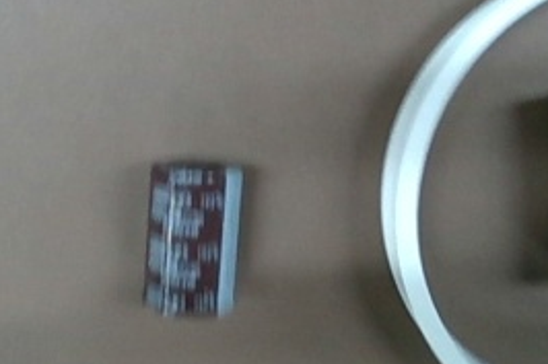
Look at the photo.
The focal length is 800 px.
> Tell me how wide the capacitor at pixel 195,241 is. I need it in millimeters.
Approx. 30 mm
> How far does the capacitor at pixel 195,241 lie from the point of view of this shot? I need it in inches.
Approx. 9.9 in
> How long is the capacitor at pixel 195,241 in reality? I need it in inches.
Approx. 2.0 in
